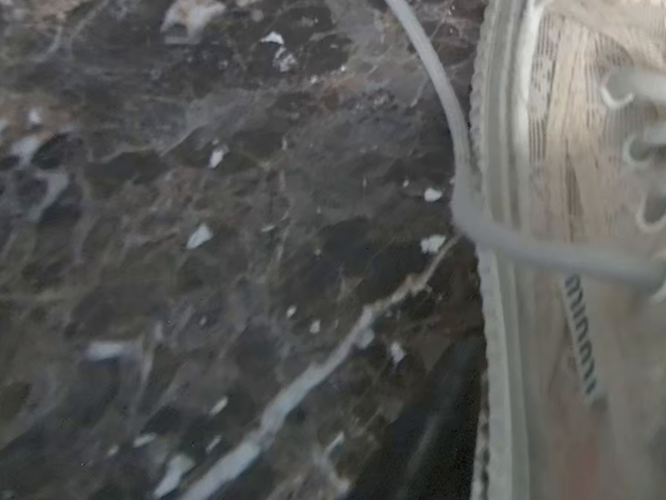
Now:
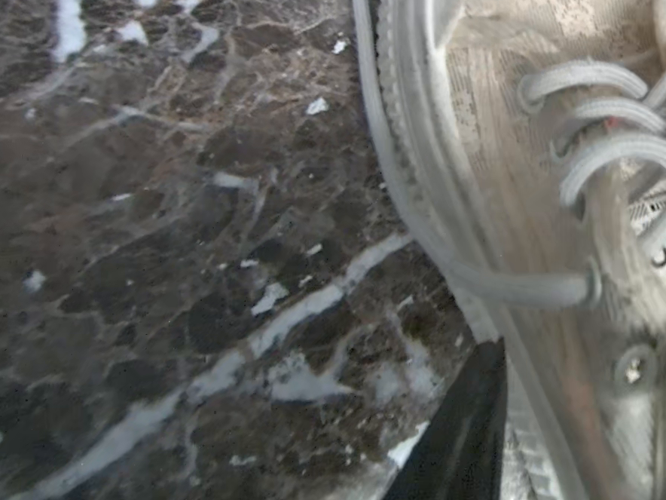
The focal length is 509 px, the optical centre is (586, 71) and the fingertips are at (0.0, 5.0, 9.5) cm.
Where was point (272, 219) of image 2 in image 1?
[164, 383]
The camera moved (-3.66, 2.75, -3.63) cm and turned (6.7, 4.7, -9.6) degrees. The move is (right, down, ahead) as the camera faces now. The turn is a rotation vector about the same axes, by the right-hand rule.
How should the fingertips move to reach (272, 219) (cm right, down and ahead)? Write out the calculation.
Match in image 1: (164, 383)
Lens distortion: small
Corrected for the turn = (164, 383) rotated by (-6.7, -4.7, 9.6) degrees = (-12, 409)
Shift in x = -12 - 272 = -284 px
Pixels from centre = -12 - 586 = -598 px
Depth = (focal length * move right - pixels from centre * move ahead) / shift = (509 * (-3.66) - (-598) * (-3.63)) / (-284) = (-1862.94 - 2170.74) / (-284) = -4033.68 / (-284) = 14.2 cm
Right of the camera: about -8.8 cm
Down from the camera: about 3.9 cm
From the fingertips = (right, down, depth) - fingertips = (-8.8, 3.9, 14.2) - (0.0, 5.0, 9.5) = (-8.8, -1.1, 4.7) cm
Between the fingers? no
